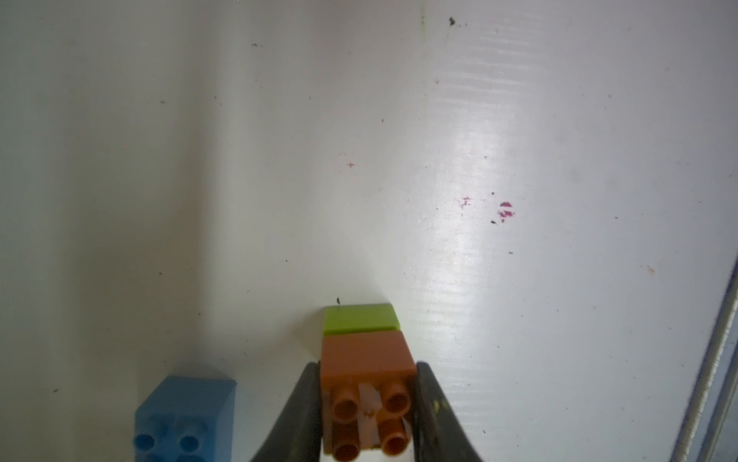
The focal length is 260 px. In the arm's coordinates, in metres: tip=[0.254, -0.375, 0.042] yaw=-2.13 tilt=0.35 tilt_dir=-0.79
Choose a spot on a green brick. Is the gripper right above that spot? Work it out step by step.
Green brick: pixel (352, 318)
Going straight down, the gripper lands at: (368, 375)
Gap right in the image: about -0.005 m
Gap up in the image: about 0.013 m
Image right, in the arm's axes = (cos(yaw), sin(yaw)) = (cos(-2.13), sin(-2.13)) = (-0.531, -0.848)
Image up, in the arm's axes = (-sin(yaw), cos(yaw)) = (0.848, -0.531)
Move = gap right * image right + gap up * image up = -0.005 * (-0.531, -0.848) + 0.013 * (0.848, -0.531) = (0.014, -0.003) m
Target = tip + move = (0.254, -0.375) + (0.014, -0.003) = (0.268, -0.378) m
Distance to move = sqrt(0.014^2 + (-0.003)^2) = 0.014 m
Lined up (within 0.02 m)? 0.014 < 0.02, so yes
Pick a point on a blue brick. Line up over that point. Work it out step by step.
Blue brick: pixel (185, 412)
Going straight down, the gripper lands at: (368, 375)
Gap right in the image: about -0.072 m
Gap up in the image: about -0.018 m
Image right, in the arm's axes = (cos(yaw), sin(yaw)) = (cos(-2.13), sin(-2.13)) = (-0.531, -0.848)
Image up, in the arm's axes = (-sin(yaw), cos(yaw)) = (0.848, -0.531)
Move = gap right * image right + gap up * image up = -0.072 * (-0.531, -0.848) + (-0.018) * (0.848, -0.531) = (0.023, 0.071) m
Target = tip + move = (0.254, -0.375) + (0.023, 0.071) = (0.277, -0.304) m
Distance to move = sqrt(0.023^2 + 0.071^2) = 0.075 m
Lined up before moving (within 0.02 m)? 0.075 >= 0.02, so no
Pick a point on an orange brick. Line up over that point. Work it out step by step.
Orange brick: pixel (367, 364)
Going straight down, the gripper lands at: (368, 375)
Gap right in the image: about -0.001 m
Gap up in the image: about 0.011 m
Image right, in the arm's axes = (cos(yaw), sin(yaw)) = (cos(-2.13), sin(-2.13)) = (-0.531, -0.848)
Image up, in the arm's axes = (-sin(yaw), cos(yaw)) = (0.848, -0.531)
Move = gap right * image right + gap up * image up = -0.001 * (-0.531, -0.848) + 0.011 * (0.848, -0.531) = (0.010, -0.005) m
Target = tip + move = (0.254, -0.375) + (0.010, -0.005) = (0.264, -0.380) m
Distance to move = sqrt(0.010^2 + (-0.005)^2) = 0.011 m
Lined up before moving (within 0.02 m)? 0.011 < 0.02, so yes
